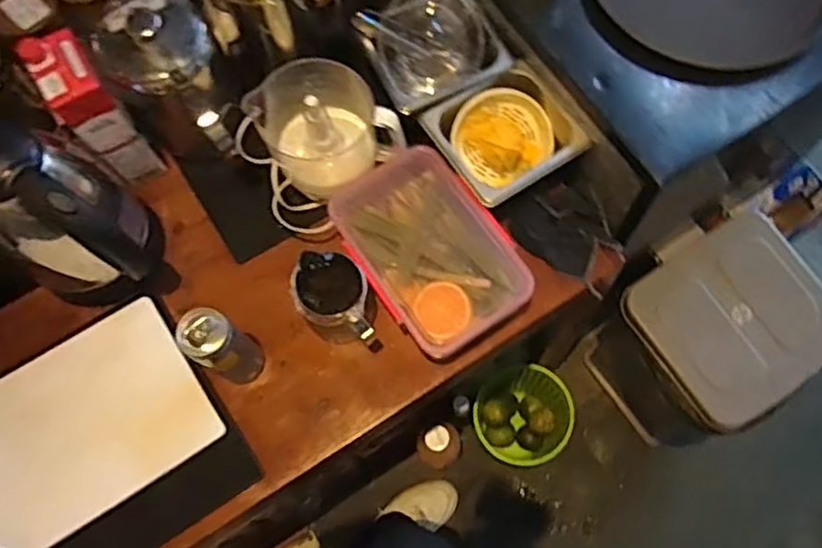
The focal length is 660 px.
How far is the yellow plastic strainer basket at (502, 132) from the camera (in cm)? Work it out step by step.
Endpoints: (462, 162), (543, 107)
True span ≈ 13.6 cm
Apparent span = √((543 − 462)² + (162 − 107)²) = 98 px
Depth = focal length × true span ÷ apparent span = 660 × 13.6 ÷ 98 = 91.6 cm
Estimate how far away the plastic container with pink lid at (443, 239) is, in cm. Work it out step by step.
Endpoints: (375, 167), (488, 331)
True span ≈ 25.9 cm
Apparent span = √((488 − 375)² + (331 − 167)²) = 199 px
Depth = focal length × true span ÷ apparent span = 660 × 25.9 ÷ 199 = 85.9 cm
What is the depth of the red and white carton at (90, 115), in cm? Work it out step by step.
Endpoints: (36, 36), (136, 180)
True span ≈ 22.3 cm
Apparent span = √((136 − 36)² + (180 − 36)²) = 175 px
Depth = focal length × true span ÷ apparent span = 660 × 22.3 ÷ 175 = 84.1 cm
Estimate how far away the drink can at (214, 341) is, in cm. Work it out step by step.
Endpoints: (181, 317), (257, 377)
True span ≈ 11.5 cm
Apparent span = √((257 − 181)² + (377 − 317)²) = 97 px
Depth = focal length × true span ÷ apparent span = 660 × 11.5 ÷ 97 = 78.2 cm
